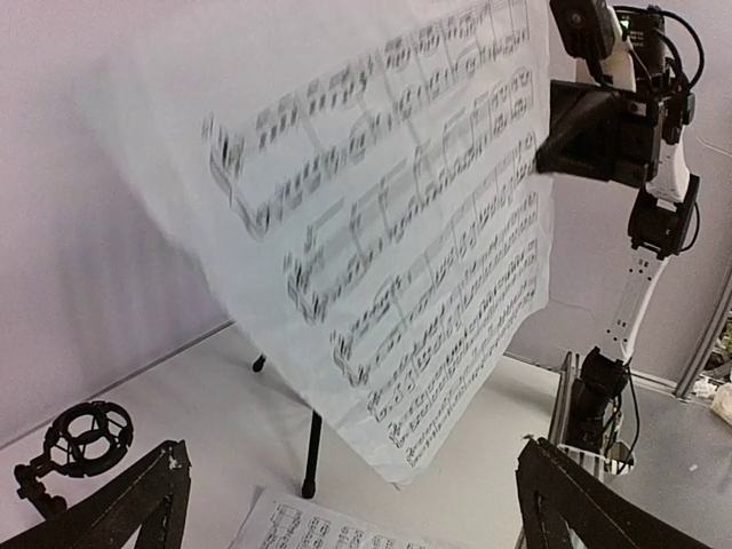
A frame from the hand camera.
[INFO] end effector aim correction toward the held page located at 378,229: 8 mm to the right / 42 mm up
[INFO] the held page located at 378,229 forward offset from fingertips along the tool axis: 66 mm
